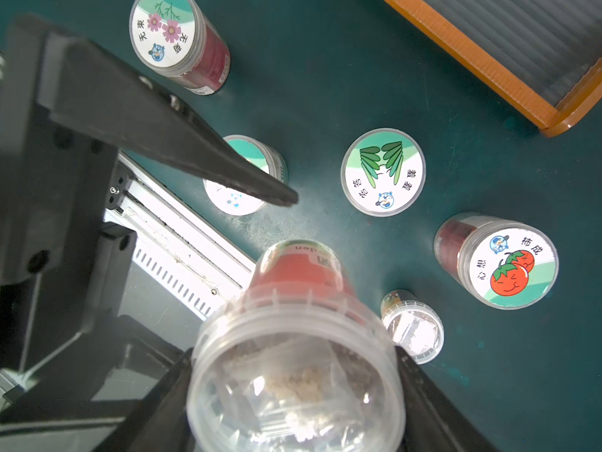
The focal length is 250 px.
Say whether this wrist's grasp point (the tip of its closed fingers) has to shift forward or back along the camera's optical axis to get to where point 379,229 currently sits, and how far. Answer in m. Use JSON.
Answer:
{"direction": "forward", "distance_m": 0.262}

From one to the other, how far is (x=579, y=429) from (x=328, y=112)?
521 mm

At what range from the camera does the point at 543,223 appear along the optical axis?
329mm

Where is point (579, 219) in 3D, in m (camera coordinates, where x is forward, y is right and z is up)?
(0.323, 0.338, 0.008)

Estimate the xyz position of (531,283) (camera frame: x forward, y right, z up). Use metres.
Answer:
(0.264, 0.228, -0.053)

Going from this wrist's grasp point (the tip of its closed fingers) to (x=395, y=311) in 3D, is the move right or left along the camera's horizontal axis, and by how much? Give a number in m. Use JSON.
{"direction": "right", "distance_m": 0.115}

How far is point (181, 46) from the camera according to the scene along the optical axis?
0.886 feet

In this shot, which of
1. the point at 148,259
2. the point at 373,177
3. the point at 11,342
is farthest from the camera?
the point at 148,259

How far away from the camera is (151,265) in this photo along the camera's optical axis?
41.1 centimetres

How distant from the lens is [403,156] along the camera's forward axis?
0.26 meters

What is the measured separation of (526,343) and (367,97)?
0.37 meters

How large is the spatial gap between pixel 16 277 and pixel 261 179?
8.7 centimetres

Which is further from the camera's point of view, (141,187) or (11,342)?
(141,187)

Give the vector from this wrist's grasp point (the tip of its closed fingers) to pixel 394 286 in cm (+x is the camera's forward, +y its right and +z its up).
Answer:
(27.2, 13.5, -3.1)

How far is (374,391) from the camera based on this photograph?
0.248 ft

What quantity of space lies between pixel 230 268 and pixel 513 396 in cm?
43.4

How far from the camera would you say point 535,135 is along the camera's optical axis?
1.037ft

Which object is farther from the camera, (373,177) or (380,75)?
(380,75)

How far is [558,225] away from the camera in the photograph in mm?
327

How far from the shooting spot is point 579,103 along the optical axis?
280mm

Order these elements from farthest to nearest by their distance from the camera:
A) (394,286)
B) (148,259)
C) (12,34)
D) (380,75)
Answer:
(148,259) → (394,286) → (380,75) → (12,34)

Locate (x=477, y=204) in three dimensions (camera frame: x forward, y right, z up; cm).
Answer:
(33.7, 22.6, 2.6)

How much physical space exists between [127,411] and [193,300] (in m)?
0.33

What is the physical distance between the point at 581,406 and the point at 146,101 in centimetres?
56.6

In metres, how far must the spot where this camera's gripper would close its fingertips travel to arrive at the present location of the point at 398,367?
0.04

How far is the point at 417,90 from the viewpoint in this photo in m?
0.33

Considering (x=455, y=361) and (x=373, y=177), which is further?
(x=455, y=361)
